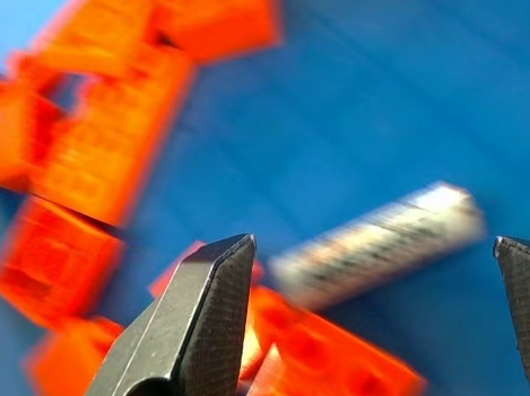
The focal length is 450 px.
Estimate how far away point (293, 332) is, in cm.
10.8
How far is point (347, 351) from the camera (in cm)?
10.3
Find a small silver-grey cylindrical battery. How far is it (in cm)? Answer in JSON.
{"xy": [435, 220], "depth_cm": 11.4}
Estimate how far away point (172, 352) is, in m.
0.061
